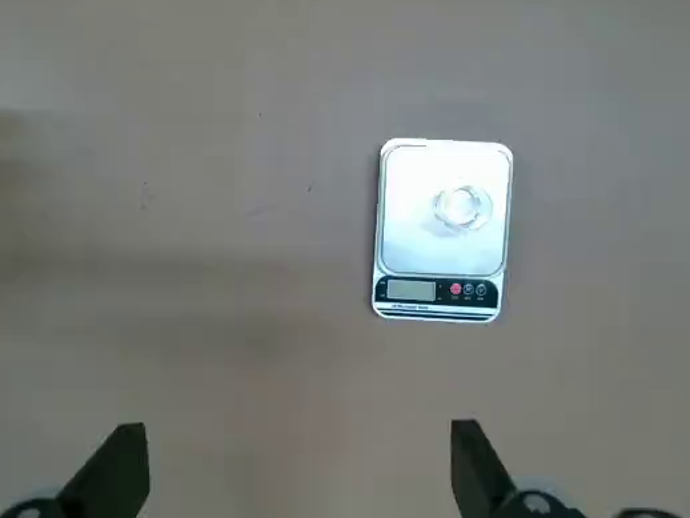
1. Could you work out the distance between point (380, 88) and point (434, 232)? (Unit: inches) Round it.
Around 7 inches
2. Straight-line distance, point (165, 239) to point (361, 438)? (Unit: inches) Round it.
Around 13 inches
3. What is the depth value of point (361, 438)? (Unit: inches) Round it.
Around 25 inches
